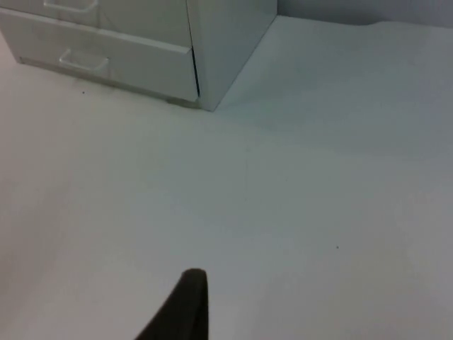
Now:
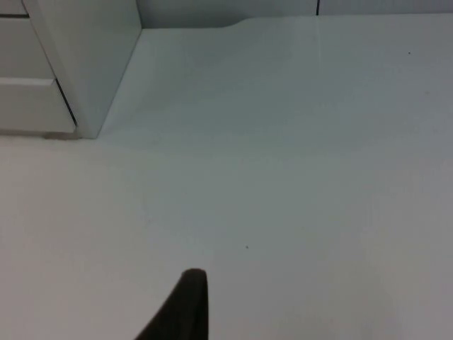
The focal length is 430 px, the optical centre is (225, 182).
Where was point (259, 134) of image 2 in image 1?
[373, 138]
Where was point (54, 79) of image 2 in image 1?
[191, 49]
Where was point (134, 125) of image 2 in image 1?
[250, 105]
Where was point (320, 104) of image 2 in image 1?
[446, 120]
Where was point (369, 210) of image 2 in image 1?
out of view
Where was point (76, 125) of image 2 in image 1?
[199, 95]
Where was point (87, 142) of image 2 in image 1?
[204, 113]
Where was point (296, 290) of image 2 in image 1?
[381, 300]
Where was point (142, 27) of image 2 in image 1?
[277, 13]
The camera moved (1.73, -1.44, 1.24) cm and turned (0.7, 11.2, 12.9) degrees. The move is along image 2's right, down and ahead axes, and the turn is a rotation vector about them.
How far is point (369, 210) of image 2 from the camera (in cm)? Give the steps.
In image 1: out of view, so can't triangulate
Depth ≈ 46.4 cm
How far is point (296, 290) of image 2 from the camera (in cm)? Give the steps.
In image 1: (381, 300)
Lens distortion: small
Corrected for the turn = (381, 300) rotated by (-0.7, -11.2, -12.9) degrees = (313, 272)
Shift in y = 272 − 290 = -18 px
Pixels from centre = 272 − 182 = 90 px
Depth = (focal length × move down − pixels from centre × move ahead) ÷ shift = (430 × (-1.44) − 90 × 1.24) ÷ (-18) = (-619.2 − 111.6) ÷ (-18) = -730.8 ÷ (-18) = 40.6 cm
